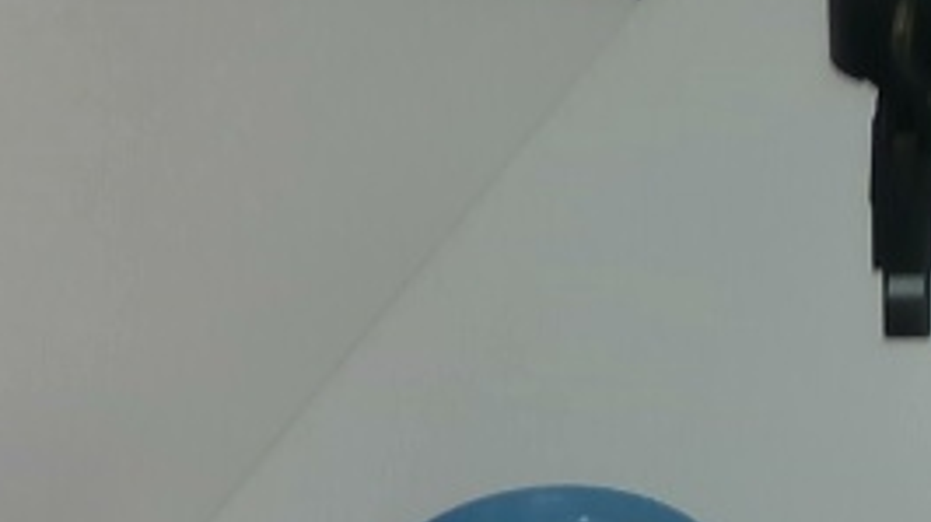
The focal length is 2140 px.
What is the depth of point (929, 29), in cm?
90.6
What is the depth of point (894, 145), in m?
0.91
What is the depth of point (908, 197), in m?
0.91
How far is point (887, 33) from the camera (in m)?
0.91
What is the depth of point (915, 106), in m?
0.92
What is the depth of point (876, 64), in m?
0.92
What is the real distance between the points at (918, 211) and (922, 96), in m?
0.05
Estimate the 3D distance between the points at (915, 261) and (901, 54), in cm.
8.8
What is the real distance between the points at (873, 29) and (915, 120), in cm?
4.5
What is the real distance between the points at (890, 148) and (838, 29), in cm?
6.3
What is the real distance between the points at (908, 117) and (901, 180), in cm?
3.6
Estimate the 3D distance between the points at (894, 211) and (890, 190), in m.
0.009
